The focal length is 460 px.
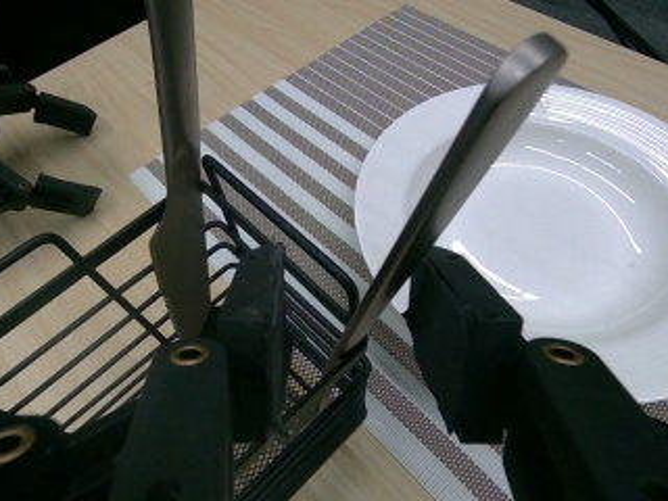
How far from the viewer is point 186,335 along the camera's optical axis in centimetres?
18.1

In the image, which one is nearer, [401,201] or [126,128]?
[401,201]

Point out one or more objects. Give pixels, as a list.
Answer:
- grey handle (449, 197)

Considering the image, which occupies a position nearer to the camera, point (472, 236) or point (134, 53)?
point (472, 236)

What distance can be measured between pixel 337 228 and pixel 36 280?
0.648 feet

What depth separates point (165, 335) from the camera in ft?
0.847

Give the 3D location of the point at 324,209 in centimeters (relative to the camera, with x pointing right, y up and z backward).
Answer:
(-0.7, 2.7, -30.4)

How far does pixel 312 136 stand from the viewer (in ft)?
1.117

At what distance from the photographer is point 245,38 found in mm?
412

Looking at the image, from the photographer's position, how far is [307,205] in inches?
12.03

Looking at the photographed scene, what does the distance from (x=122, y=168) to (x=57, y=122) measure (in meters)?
0.061

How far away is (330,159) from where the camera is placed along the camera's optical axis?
32.7 centimetres

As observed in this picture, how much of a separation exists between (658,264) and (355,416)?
0.192 m

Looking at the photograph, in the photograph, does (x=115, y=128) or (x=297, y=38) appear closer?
(x=115, y=128)

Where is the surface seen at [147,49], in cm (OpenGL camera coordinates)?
(-17.4, 18.8, -41.2)

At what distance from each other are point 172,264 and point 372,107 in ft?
0.809

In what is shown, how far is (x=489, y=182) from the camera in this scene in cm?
30.0

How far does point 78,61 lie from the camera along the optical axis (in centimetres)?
40.7
